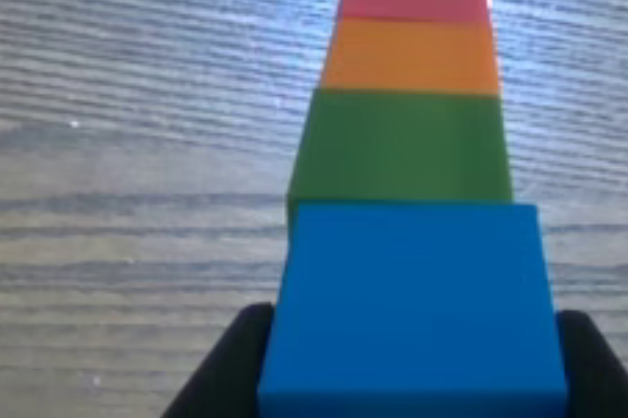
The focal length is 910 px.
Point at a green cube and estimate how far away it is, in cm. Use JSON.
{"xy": [396, 145], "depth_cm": 11.6}
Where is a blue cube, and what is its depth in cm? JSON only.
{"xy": [416, 377], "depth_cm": 7.6}
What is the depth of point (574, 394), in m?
0.076
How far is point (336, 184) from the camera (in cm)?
10.8
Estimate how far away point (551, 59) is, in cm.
20.9
